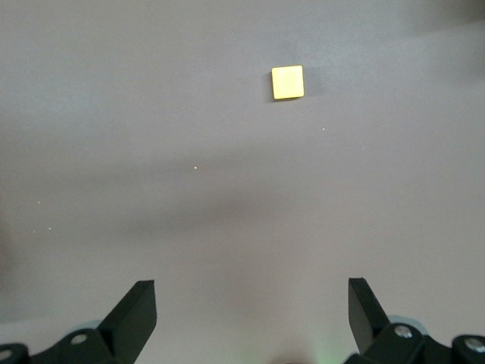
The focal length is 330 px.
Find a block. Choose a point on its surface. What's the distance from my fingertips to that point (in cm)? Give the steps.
Where the fingertips would meet: at (252, 285), depth ~ 16.4 cm
Block: at (287, 82), depth ~ 53.1 cm
Forward = object depth - fingertip depth = 53.1 - 16.4 = 36.7 cm
Right of the fingertips ~ 3.3 cm
Down from the fingertips ~ -19.4 cm
Total distance = sqrt(forward**2 + right**2 + down**2) = sqrt(36.7**2 + 3.3**2 + (-19.4)**2) = 41.6 cm
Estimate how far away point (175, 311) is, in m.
0.667
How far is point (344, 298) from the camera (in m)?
0.659
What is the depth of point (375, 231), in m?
0.631
